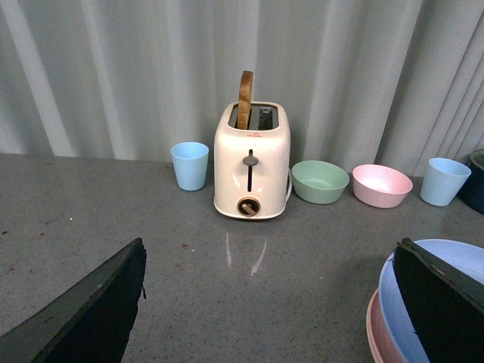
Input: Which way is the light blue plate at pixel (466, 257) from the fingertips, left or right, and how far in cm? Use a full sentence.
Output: The arm's lateral step to align the jaws with the light blue plate is 27.2 centimetres right.
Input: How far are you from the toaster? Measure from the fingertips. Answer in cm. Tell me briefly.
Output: Distance from the fingertips to the toaster: 37.2 centimetres.
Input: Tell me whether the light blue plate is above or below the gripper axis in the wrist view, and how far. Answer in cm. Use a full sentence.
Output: Aligning the fingers with the light blue plate, as seen in the wrist camera, takes a vertical move of 19.4 centimetres down.
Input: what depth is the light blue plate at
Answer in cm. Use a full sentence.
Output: The distance between the camera and the light blue plate comes out to 37.3 centimetres.
